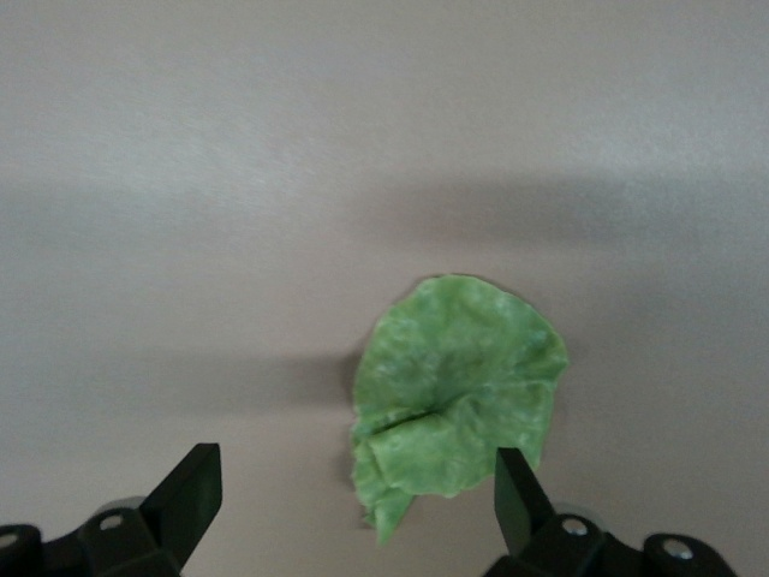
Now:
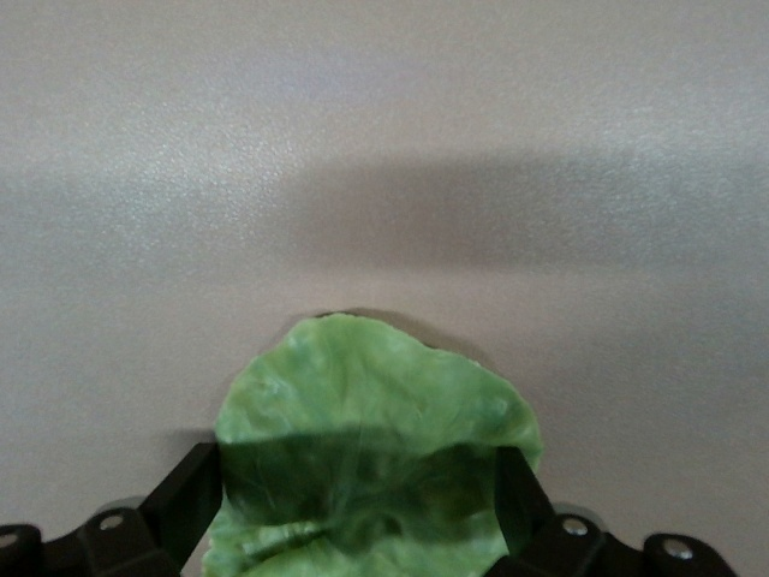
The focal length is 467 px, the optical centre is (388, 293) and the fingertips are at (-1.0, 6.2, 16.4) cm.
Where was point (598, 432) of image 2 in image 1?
[602, 353]
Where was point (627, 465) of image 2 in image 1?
[619, 375]
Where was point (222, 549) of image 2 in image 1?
[365, 424]
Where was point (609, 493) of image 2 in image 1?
[607, 392]
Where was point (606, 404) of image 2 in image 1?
[607, 336]
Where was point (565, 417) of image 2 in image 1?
[581, 343]
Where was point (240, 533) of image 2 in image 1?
[378, 413]
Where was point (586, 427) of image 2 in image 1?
[595, 350]
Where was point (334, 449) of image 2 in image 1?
[439, 359]
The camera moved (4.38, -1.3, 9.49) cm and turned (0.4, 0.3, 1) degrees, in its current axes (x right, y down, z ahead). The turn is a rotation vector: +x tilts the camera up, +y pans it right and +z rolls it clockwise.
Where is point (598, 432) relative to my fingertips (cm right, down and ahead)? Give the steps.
Match in image 1: (602, 353)
Lens distortion: small
Without the rotation = (602, 353) rotated by (-0.4, -0.3, -1) degrees = (600, 352)
Parallax in y = 352 - 432 = -80 px
Pixels from centre = 352 - 293 = 59 px
Depth = (focal length * move down - pixels from centre * move ahead) / parallax = (467 * (-1.3) - 59 * 9.49) / (-80) = (-607.1 - 559.91) / (-80) = -1167.01 / (-80) = 14.6 cm
Right of the camera = (x - centre x) * depth / focal length = (598 - 388) * 14.6 / 467 = 6.6 cm
Down from the camera = (y - centre y) * depth / focal length = (432 - 293) * 14.6 / 467 = 4.3 cm
Offset = (right, down, depth) - fingertips = (6.6, 4.3, 14.6) - (-1.0, 6.2, 16.4) = (7.6, -1.9, -1.8) cm
Would the fingertips close on that exact spot? no
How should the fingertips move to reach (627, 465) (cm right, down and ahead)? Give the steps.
Match in image 1: (619, 375)
Lens distortion: small
Without the rotation = (619, 375) rotated by (-0.4, -0.3, -1) degrees = (618, 374)
Parallax in y = 374 - 465 = -91 px
Pixels from centre = 374 - 293 = 81 px
Depth = (focal length * move down - pixels from centre * move ahead) / parallax = (467 * (-1.3) - 81 * 9.49) / (-91) = (-607.1 - 768.69) / (-91) = -1375.79 / (-91) = 15.1 cm
Right of the camera ≈ 7.8 cm
Down from the camera ≈ 5.7 cm
Offset = (right, down, depth) - fingertips = (7.8, 5.7, 15.1) - (-1.0, 6.2, 16.4) = (8.8, -0.5, -1.3) cm
Would the fingertips close on that exact spot? no
